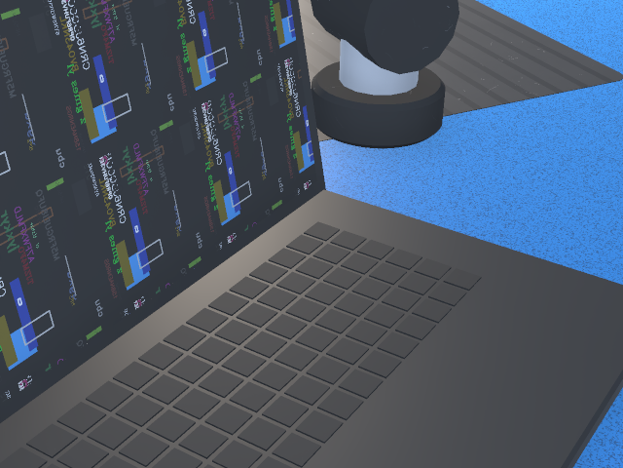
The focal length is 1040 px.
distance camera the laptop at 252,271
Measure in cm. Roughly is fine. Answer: about 60 centimeters
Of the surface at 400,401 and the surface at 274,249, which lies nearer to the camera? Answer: the surface at 400,401
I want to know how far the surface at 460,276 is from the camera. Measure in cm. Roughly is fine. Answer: about 59 centimeters
